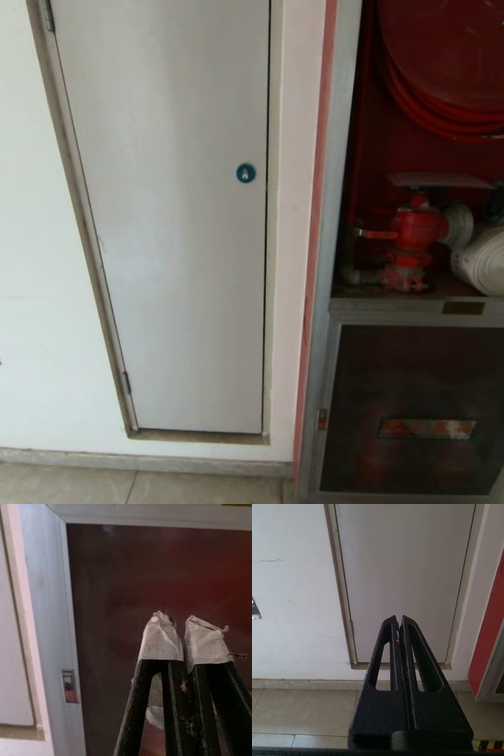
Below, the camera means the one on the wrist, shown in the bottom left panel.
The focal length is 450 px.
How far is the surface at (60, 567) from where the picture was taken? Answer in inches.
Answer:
About 29.7 inches.
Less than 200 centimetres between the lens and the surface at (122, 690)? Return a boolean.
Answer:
true
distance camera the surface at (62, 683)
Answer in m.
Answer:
I'd estimate 0.896 metres.
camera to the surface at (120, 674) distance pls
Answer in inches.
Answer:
That's 34.2 inches.
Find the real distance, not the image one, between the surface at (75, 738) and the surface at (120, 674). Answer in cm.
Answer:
I get 21.0 centimetres.
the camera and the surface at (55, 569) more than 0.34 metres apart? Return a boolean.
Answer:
true
